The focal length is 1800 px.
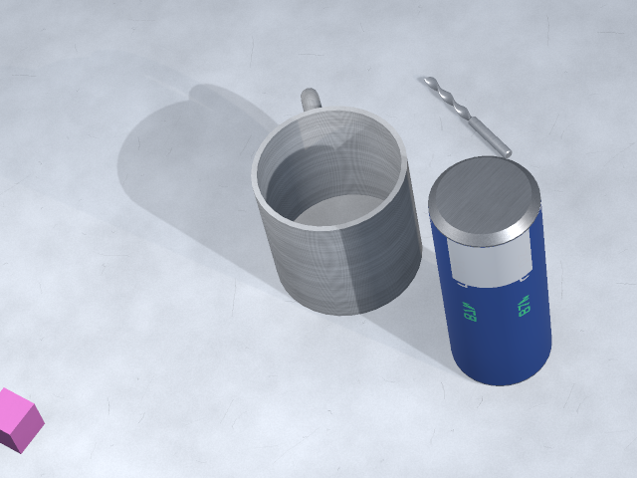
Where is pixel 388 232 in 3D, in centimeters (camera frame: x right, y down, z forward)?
(3.6, -0.3, 93.4)

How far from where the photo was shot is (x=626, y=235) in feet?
3.22

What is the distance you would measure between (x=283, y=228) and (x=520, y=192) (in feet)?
0.46

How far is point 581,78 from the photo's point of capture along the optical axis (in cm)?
105.0

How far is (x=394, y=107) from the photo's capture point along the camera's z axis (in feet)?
3.47

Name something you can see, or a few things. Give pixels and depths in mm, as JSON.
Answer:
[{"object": "can", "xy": [492, 269], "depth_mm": 847}]

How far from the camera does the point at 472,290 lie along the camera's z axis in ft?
2.83

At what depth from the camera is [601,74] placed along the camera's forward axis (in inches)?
41.31

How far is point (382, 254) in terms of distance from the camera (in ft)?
3.10

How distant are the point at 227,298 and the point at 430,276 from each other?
0.11 m

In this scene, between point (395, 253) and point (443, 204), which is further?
point (395, 253)

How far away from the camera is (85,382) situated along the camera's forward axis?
3.205ft

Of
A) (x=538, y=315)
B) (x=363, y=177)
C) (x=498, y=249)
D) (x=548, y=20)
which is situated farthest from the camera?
(x=548, y=20)

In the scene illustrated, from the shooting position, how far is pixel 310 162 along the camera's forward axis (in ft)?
3.25

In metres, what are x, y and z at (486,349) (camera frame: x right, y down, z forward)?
(0.084, 0.055, 0.905)

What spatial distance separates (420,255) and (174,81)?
0.21 m

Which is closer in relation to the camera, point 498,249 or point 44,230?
point 498,249

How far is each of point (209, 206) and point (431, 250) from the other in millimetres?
134
